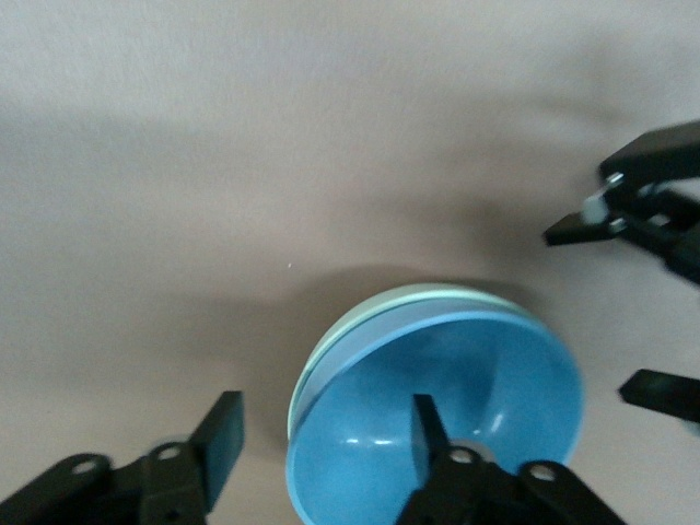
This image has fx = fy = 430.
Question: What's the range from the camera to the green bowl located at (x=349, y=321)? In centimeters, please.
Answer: about 18.4 cm

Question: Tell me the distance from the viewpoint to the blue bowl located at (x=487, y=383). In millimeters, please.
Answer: about 232 mm

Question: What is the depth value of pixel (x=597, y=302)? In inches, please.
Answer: about 9.7 in

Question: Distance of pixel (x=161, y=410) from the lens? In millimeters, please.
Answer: about 245 mm

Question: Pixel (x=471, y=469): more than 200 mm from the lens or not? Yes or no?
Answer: no

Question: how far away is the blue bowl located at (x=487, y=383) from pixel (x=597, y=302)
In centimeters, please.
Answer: about 8.3 cm

